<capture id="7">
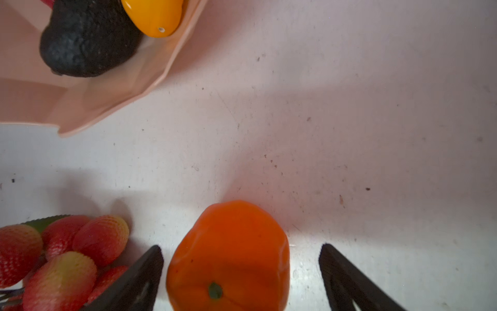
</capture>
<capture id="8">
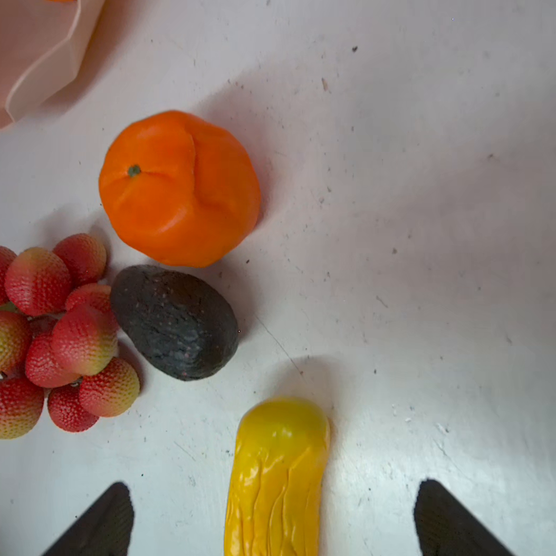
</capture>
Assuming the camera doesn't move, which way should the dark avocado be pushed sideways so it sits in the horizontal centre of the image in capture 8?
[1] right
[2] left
[1] right
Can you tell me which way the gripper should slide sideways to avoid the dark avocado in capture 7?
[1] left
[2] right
[2] right
